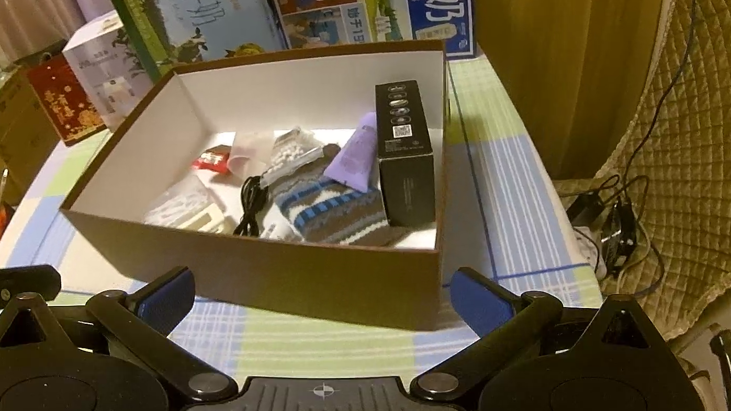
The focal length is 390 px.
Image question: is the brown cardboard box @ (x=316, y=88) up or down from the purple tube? Up
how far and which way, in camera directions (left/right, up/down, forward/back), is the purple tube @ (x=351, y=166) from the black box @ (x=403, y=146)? Left: 35 millimetres, down: 14 millimetres, forward: 86 millimetres
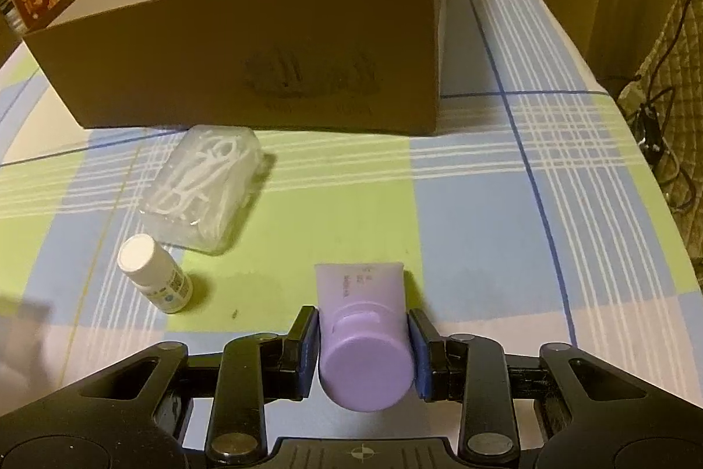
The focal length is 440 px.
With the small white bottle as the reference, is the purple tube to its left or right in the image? Right
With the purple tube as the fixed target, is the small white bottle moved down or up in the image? Down
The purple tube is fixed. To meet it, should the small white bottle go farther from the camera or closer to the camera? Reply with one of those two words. Closer
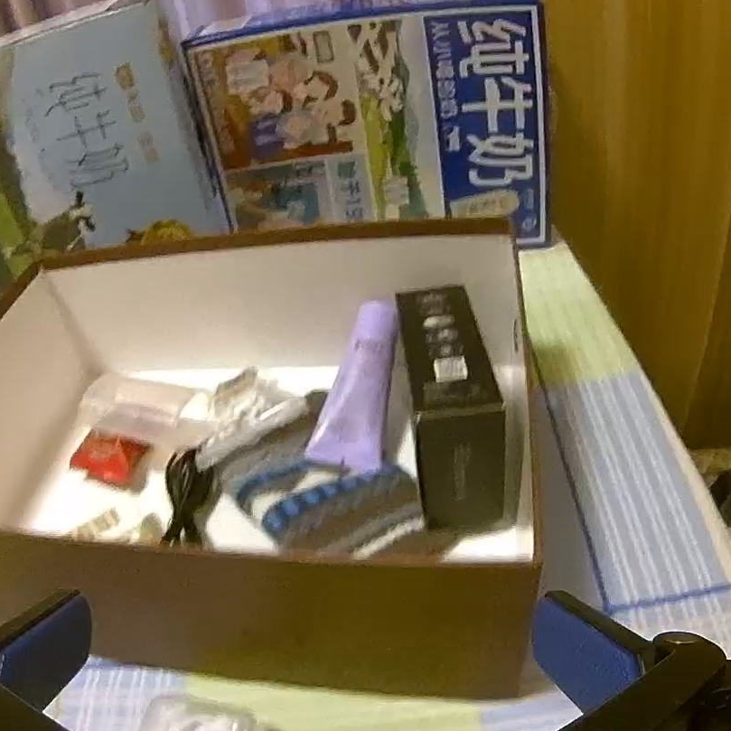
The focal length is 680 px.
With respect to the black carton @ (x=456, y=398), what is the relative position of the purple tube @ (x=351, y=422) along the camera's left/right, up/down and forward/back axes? Left: 45 millimetres, down: 10 millimetres, forward: 88 millimetres
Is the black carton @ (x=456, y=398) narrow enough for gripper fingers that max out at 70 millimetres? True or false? True
